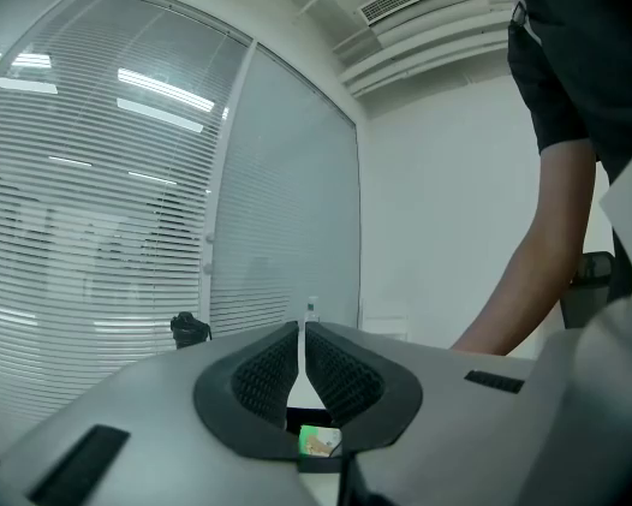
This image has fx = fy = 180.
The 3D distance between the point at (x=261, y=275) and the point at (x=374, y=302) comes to 964 mm.
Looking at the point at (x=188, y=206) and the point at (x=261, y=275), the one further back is the point at (x=261, y=275).
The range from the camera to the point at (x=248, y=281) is 684 mm.
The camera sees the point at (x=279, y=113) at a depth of 770 mm.
